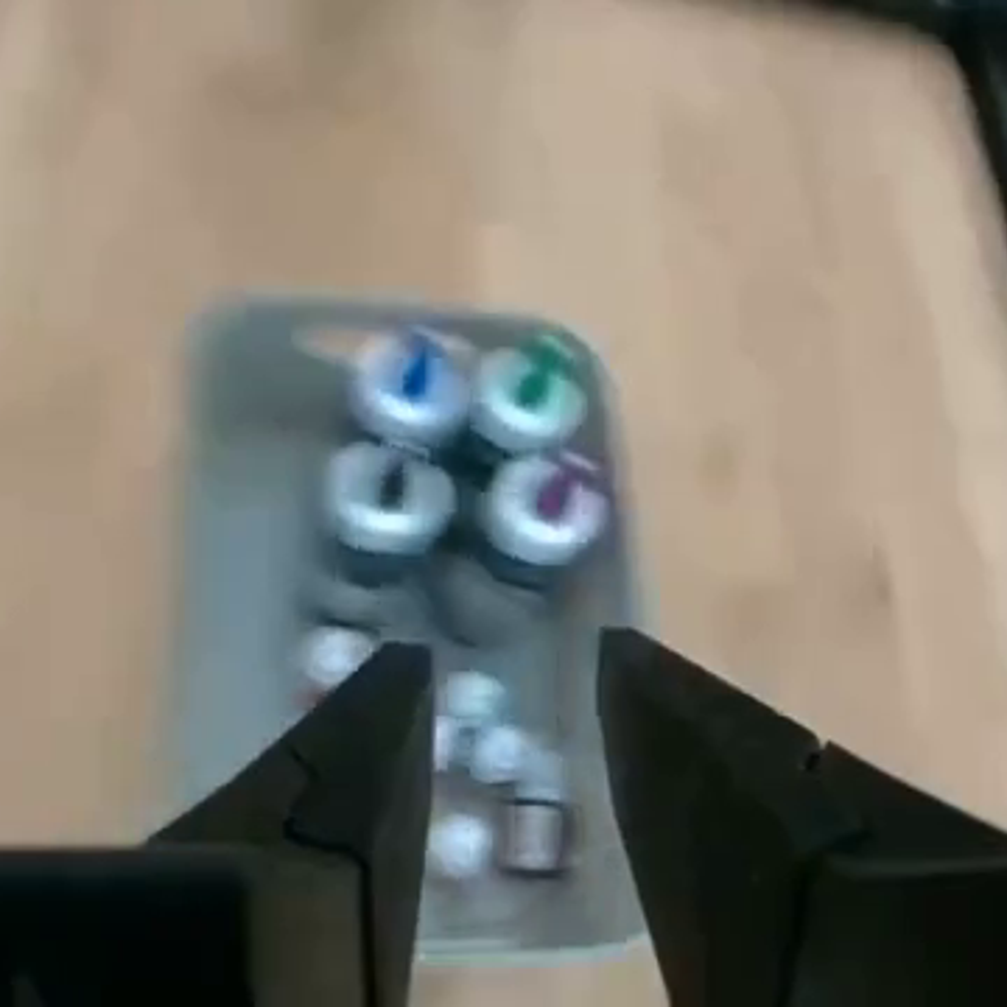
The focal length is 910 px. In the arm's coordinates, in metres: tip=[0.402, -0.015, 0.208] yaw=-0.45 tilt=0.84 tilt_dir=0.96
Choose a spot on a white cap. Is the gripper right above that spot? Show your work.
White cap: at (460, 843)
Going straight down, the gripper lands at: (344, 853)
Offset right in the picture ≈ 0.039 m
Offset up in the picture ≈ 0.004 m
Picture right, in the arm's axes = (cos(yaw), sin(yaw)) = (cos(-0.45), sin(-0.45)) = (0.900, -0.435)
Picture up, in the arm's axes = (-sin(yaw), cos(yaw)) = (0.435, 0.900)
Move = offset right * picture right + offset up * picture up = 0.039 * (0.900, -0.435) + 0.004 * (0.435, 0.900) = (0.037, -0.013) m
Target = tip + move = (0.402, -0.015) + (0.037, -0.013) = (0.439, -0.028) m
Length of the move = sqrt(0.037^2 + (-0.013)^2) = 0.039 m
Lined up (within 0.02 m)? 0.039 >= 0.02, so no
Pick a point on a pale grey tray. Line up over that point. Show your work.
Pale grey tray: at (272, 348)
Going straight down, the gripper lands at: (344, 853)
Offset right in the picture ≈ -0.038 m
Offset up in the picture ≈ 0.162 m
Picture right, in the arm's axes = (cos(yaw), sin(yaw)) = (cos(-0.45), sin(-0.45)) = (0.900, -0.435)
Picture up, in the arm's axes = (-sin(yaw), cos(yaw)) = (0.435, 0.900)
Move = offset right * picture right + offset up * picture up = -0.038 * (0.900, -0.435) + 0.162 * (0.435, 0.900) = (0.036, 0.162) m
Target = tip + move = (0.402, -0.015) + (0.036, 0.162) = (0.438, 0.147) m
Length of the move = sqrt(0.036^2 + 0.162^2) = 0.166 m
Already lined up (within 0.02 m)? 0.166 >= 0.02, so no
